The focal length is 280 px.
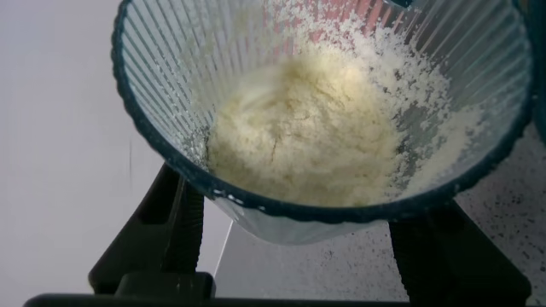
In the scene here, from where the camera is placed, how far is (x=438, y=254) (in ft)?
0.253

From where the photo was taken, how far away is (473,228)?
0.081 m

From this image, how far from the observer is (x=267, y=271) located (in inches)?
21.32

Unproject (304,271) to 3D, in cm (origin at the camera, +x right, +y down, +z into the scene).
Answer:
(5.8, 18.6, 42.8)

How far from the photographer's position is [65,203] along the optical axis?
476 millimetres

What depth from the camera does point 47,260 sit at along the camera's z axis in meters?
0.508

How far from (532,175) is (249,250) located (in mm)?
519

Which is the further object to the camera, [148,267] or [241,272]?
[241,272]

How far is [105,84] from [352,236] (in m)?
0.422

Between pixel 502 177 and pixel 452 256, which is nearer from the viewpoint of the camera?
pixel 452 256

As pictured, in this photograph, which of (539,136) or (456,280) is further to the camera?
(539,136)

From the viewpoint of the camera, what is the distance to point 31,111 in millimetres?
400

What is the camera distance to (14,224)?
45.5 cm

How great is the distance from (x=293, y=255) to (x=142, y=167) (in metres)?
0.313

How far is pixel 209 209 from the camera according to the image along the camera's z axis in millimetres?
607

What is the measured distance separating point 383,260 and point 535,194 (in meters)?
0.154

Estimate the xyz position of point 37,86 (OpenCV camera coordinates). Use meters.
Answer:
(-0.330, -0.095, 0.392)

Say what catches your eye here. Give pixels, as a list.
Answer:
- ribbed cup [324, 111]
